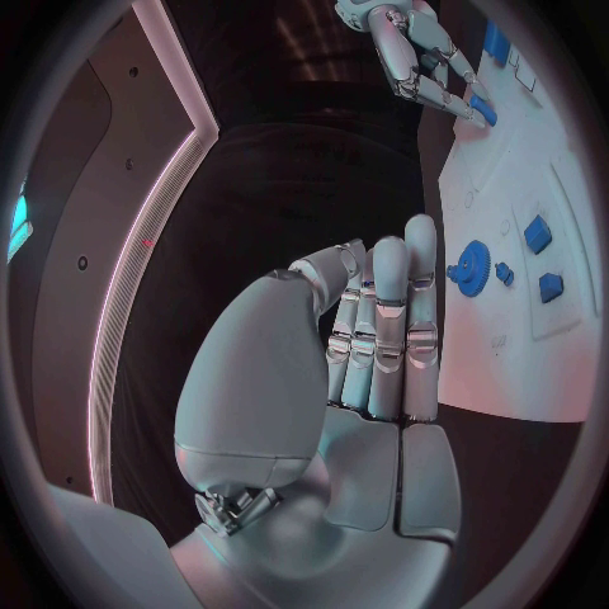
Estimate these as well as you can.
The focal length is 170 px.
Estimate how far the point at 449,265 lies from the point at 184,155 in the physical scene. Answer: 189.3 centimetres
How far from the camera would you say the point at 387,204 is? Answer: 65.3 centimetres
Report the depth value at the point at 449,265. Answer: 21.6 centimetres
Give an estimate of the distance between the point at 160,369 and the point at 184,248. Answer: 61.0 centimetres
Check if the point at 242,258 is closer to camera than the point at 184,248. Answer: yep
